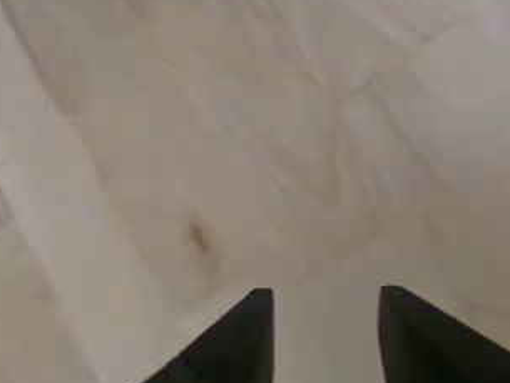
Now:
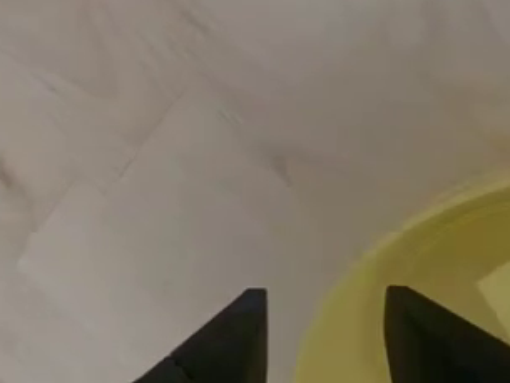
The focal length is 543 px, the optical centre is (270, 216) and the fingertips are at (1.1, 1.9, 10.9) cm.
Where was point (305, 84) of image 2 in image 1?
out of view
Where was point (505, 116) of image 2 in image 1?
out of view
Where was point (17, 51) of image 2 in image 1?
[259, 146]
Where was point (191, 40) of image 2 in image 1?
[420, 184]
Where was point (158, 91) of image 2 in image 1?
[373, 215]
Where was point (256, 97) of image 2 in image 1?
[465, 247]
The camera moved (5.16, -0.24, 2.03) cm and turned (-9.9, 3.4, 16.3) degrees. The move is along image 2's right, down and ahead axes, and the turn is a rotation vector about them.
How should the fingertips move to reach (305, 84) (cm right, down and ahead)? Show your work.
Match in image 1: out of view, so can't triangulate
Depth ≈ 14.9 cm
Right of the camera = (x - centre x) * depth / focal length = (305 - 270) * 14.9 / 543 = 1.0 cm
Down from the camera = (y - centre y) * depth / focal length = (84 - 216) * 14.9 / 543 = -3.6 cm
Offset = (right, down, depth) - fingertips = (1.0, -3.6, 14.9) - (1.1, 1.9, 10.9) = (-0.1, -5.5, 4.0) cm
Is that point where the fingertips would close? no
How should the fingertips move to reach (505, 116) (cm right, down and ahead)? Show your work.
Match in image 1: out of view, so can't triangulate
Depth ≈ 13.8 cm
Right of the camera = (x - centre x) * depth / focal length = (505 - 270) * 13.8 / 543 = 6.0 cm
Down from the camera = (y - centre y) * depth / focal length = (116 - 216) * 13.8 / 543 = -2.5 cm
Offset = (right, down, depth) - fingertips = (6.0, -2.5, 13.8) - (1.1, 1.9, 10.9) = (4.9, -4.4, 2.9) cm
Is that point where the fingertips would close? no
